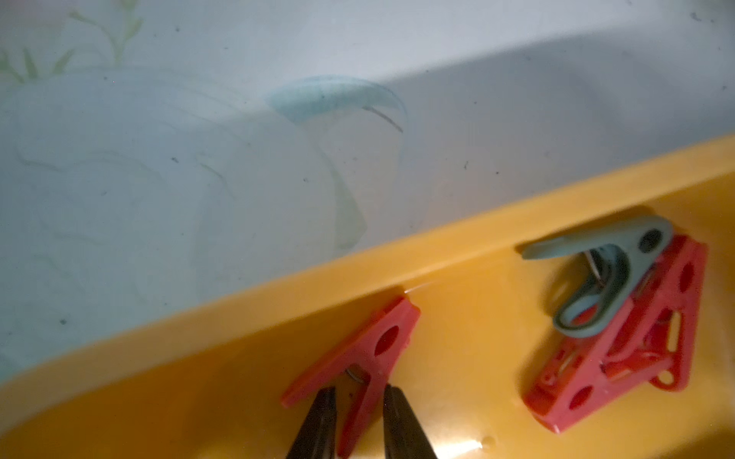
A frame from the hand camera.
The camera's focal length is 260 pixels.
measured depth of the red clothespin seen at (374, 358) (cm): 9
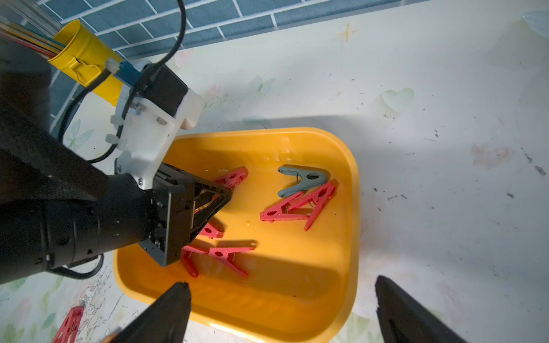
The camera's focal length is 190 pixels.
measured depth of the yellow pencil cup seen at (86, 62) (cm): 35
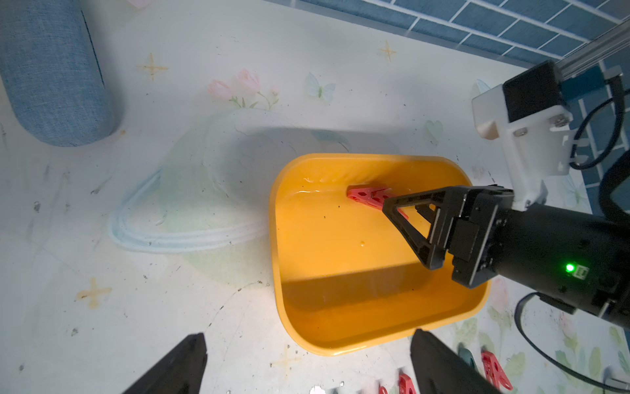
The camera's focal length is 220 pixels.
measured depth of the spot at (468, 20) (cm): 39
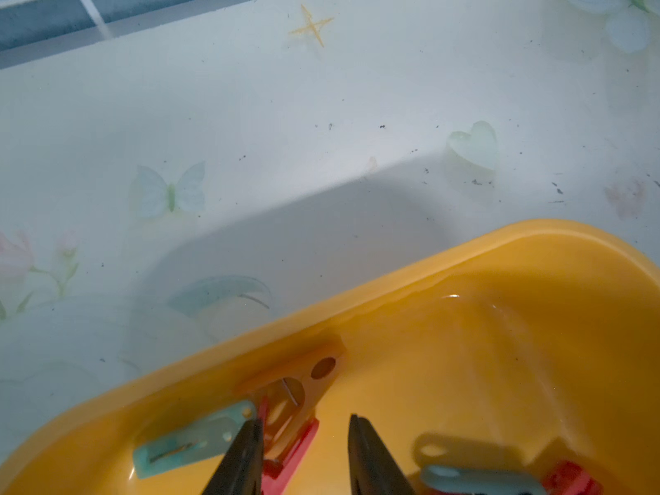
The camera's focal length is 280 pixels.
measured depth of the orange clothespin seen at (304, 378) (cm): 13
